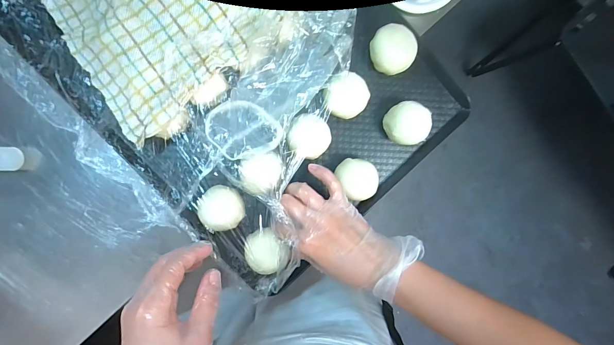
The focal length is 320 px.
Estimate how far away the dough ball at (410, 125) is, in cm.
37.6
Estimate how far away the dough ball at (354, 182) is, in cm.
37.9
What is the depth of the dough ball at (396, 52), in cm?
37.2
